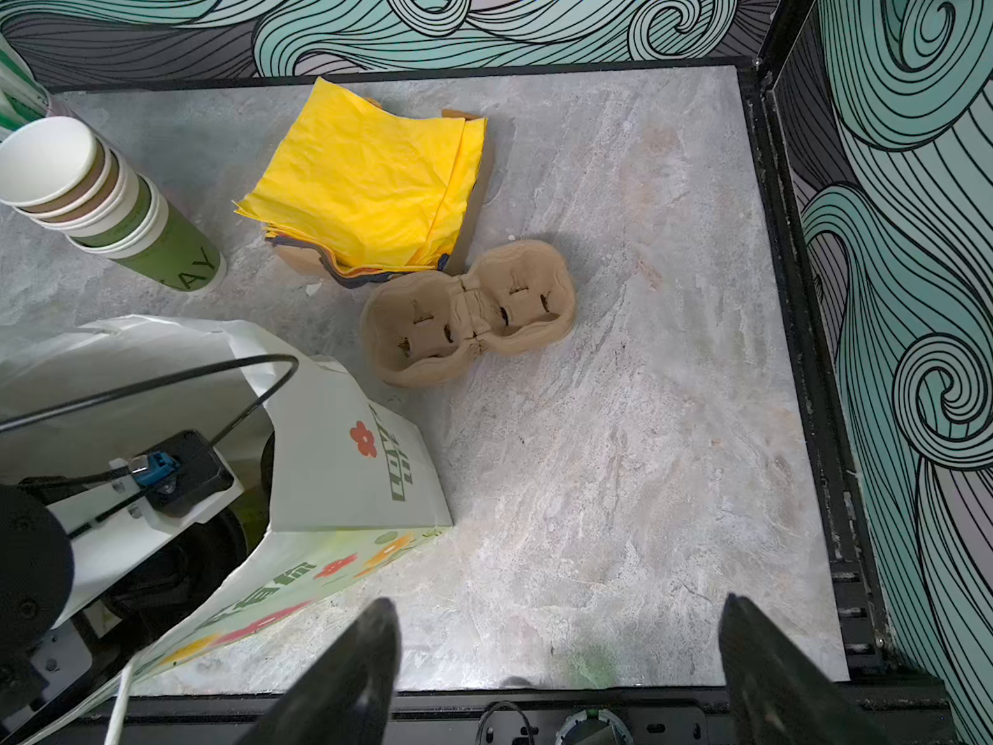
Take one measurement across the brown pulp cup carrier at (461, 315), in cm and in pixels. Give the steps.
Physical size: about 22.0 cm
Opposite edges: (364, 348), (571, 279)
Size in the image = sqrt((571 - 364)^2 + (348 - 279)^2) = 218 px
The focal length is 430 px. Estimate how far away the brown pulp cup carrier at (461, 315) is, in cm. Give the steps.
Depth = focal length * physical size / size in the image = 430 * 22.0 / 218 = 43.4 cm
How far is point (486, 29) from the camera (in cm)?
60.4
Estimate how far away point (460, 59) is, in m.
0.640
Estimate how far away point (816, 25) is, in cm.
53.4
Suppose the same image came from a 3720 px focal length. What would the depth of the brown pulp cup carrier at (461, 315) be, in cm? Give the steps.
Depth = focal length * physical size / size in the image = 3720 * 22.0 / 218 = 375.4 cm
